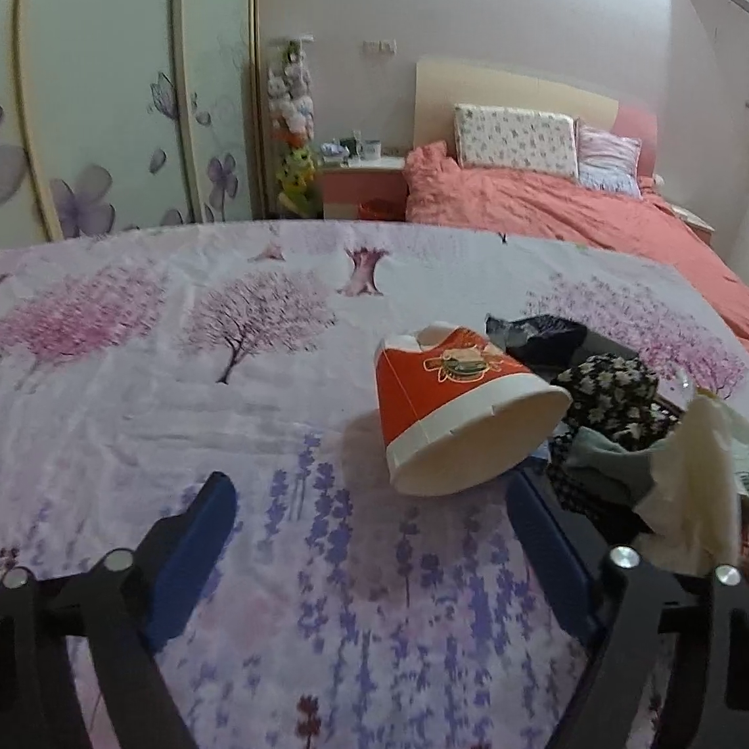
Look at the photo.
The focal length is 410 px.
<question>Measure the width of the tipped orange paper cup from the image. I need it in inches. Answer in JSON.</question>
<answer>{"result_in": 3.3}</answer>
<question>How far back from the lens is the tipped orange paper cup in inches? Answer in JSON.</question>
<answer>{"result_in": 6.2}</answer>
